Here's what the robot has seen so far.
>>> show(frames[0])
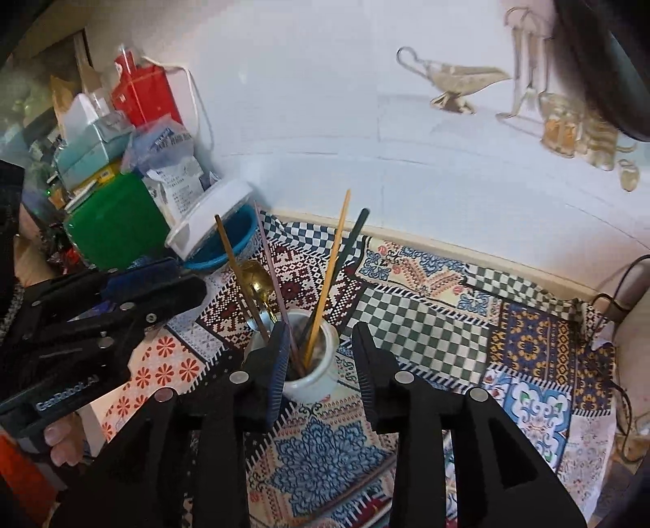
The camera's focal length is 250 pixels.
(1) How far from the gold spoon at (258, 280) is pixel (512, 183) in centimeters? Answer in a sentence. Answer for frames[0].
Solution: The estimated distance from the gold spoon at (258, 280) to pixel (512, 183) is 33.3 centimetres.
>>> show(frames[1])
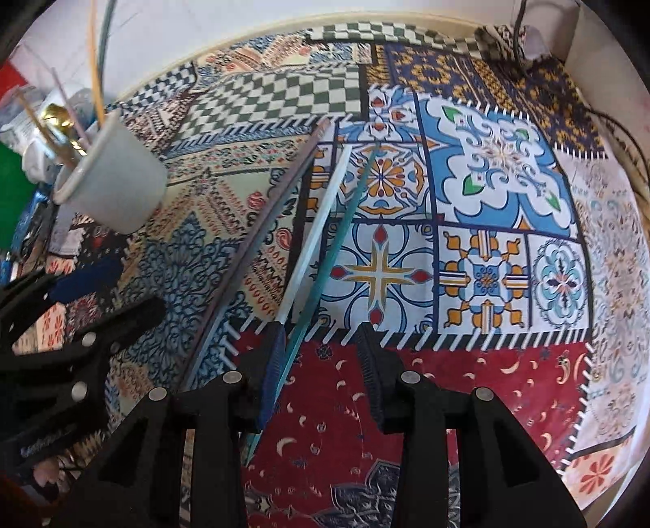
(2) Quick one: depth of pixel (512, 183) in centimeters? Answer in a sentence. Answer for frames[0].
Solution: Pixel (512, 183) appears at a camera distance of 23.6 centimetres.
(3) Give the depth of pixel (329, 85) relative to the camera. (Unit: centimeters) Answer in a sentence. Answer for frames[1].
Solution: The picture puts pixel (329, 85) at a depth of 18.2 centimetres.
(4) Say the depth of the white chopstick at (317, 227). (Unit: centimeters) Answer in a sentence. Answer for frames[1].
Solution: The white chopstick at (317, 227) lies at roughly 14.9 centimetres from the camera.
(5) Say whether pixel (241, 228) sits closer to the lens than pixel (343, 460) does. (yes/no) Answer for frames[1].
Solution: no
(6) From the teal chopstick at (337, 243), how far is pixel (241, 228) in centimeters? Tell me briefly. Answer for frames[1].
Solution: Straight-line distance, the teal chopstick at (337, 243) to pixel (241, 228): 6.6 centimetres.
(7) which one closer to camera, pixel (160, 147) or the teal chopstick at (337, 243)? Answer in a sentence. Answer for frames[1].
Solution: Pixel (160, 147) and the teal chopstick at (337, 243) differ in depth, and the closer of them is the teal chopstick at (337, 243).
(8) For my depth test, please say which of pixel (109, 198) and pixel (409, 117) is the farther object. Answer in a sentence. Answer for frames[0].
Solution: Comparing pixel (109, 198) with pixel (409, 117), the object at greater depth is pixel (109, 198).
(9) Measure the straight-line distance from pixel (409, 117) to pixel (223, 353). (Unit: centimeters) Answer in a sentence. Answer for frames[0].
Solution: The straight-line distance between pixel (409, 117) and pixel (223, 353) is 41.6 centimetres.
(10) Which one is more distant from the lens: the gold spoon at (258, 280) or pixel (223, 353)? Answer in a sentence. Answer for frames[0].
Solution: Between the gold spoon at (258, 280) and pixel (223, 353), the greater distance from the camera belongs to pixel (223, 353).
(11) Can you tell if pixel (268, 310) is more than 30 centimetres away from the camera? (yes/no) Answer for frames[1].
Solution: no
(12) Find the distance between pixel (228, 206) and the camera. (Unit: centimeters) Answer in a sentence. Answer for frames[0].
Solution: Pixel (228, 206) has a depth from the camera of 36.1 centimetres.
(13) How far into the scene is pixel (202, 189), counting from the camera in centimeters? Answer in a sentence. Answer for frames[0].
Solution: Pixel (202, 189) lies at roughly 40.4 centimetres from the camera.
